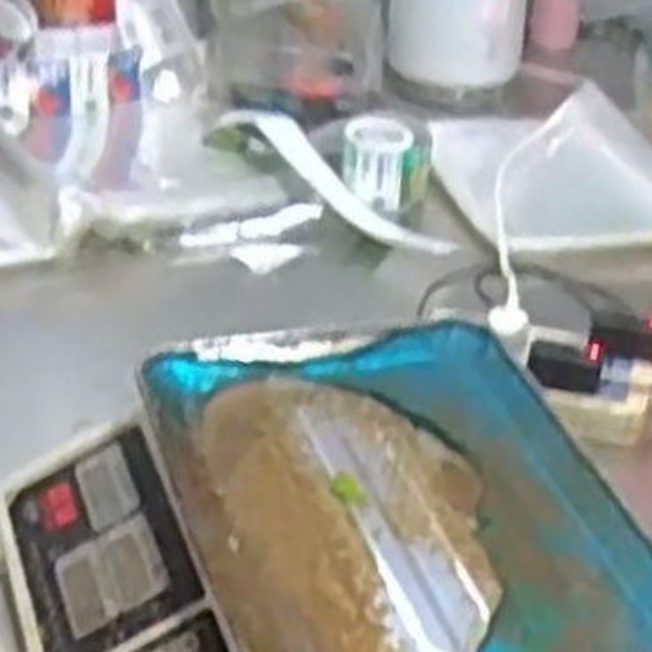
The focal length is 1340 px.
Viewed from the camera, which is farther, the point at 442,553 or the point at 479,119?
the point at 479,119

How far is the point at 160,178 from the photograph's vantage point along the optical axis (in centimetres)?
138.8

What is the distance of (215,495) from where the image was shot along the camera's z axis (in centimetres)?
73.6

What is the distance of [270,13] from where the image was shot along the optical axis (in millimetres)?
1344

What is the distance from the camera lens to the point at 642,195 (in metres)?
1.345

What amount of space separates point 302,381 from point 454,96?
0.705 meters

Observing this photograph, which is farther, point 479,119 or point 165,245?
point 479,119

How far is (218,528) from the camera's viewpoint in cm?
71.5

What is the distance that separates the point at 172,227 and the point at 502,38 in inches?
18.01

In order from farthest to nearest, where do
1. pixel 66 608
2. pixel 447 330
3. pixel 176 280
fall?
pixel 176 280 → pixel 447 330 → pixel 66 608

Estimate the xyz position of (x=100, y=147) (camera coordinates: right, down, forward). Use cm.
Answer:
(-21.6, -17.0, 135.5)

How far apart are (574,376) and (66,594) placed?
406 mm

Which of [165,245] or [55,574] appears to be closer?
[55,574]

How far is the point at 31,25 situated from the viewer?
4.188ft

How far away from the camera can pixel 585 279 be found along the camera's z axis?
46.16 inches

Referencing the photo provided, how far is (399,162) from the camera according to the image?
1.219 meters

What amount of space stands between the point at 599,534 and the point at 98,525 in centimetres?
28.4

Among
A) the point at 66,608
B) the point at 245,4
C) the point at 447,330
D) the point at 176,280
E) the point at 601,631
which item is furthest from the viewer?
the point at 245,4

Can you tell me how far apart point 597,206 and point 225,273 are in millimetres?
412

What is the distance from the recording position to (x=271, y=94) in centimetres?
136.5

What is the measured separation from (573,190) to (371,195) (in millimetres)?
239

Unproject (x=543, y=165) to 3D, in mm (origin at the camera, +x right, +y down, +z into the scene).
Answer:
(216, -159, 1346)

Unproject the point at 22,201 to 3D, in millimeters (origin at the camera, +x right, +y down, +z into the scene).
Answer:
(-240, -97, 1115)
